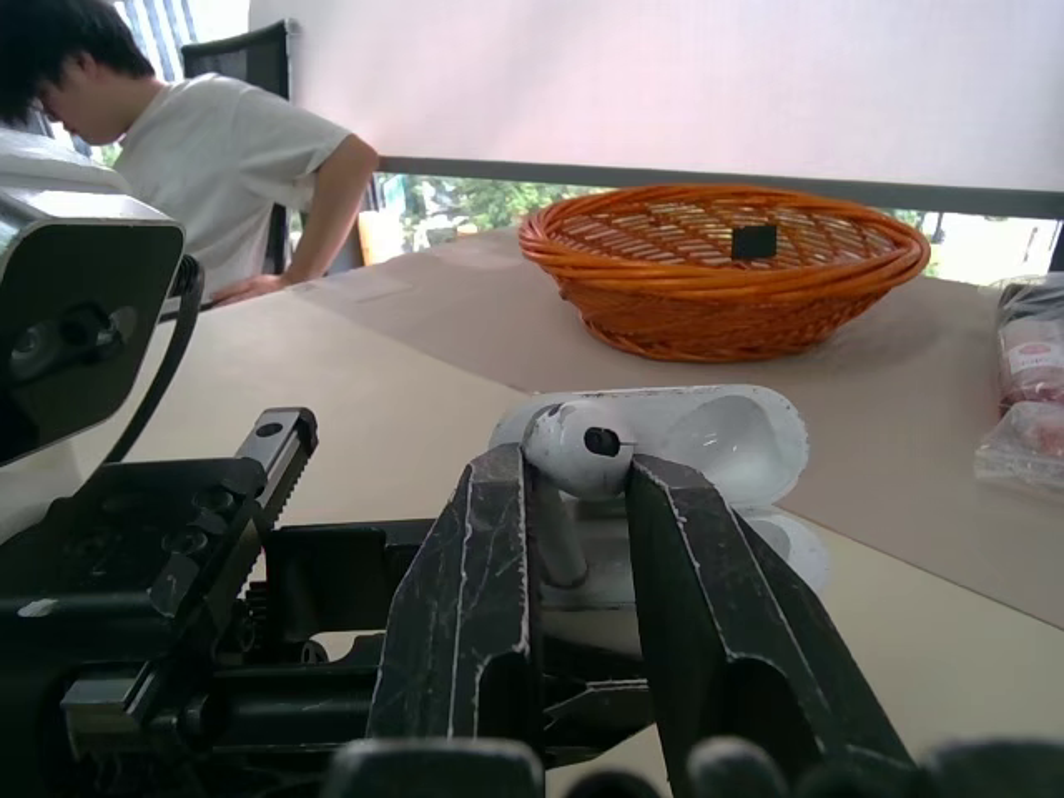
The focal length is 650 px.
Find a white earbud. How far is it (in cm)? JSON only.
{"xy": [574, 444], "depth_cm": 9.6}
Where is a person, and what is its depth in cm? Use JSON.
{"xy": [206, 160], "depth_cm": 108.3}
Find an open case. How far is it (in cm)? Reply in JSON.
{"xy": [719, 441], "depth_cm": 10.8}
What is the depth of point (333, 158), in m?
1.091
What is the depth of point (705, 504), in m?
0.077
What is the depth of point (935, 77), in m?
0.644
